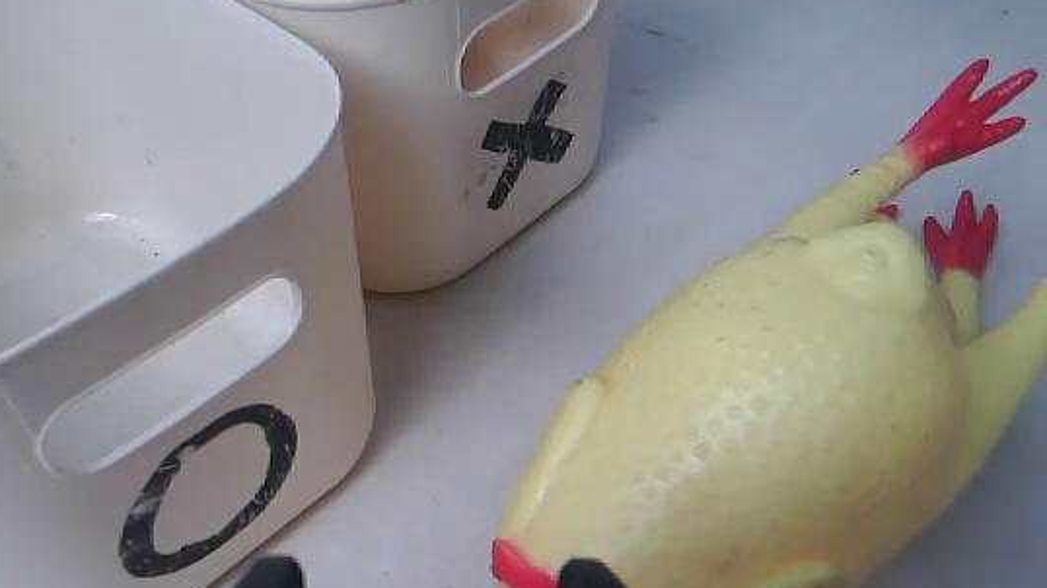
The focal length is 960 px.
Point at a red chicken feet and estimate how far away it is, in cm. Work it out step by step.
Position in the image: (954, 129)
Edges: (944, 90), (997, 142)
Span in the image = √((997 − 944)² + (142 − 90)²) = 74 px
Actual span ≈ 2.3 cm
Depth = focal length × actual span / span in the image = 960 × 2.3 / 74 = 29.8 cm
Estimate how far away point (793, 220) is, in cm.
29.0
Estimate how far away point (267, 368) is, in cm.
27.9
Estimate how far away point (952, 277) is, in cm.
38.3
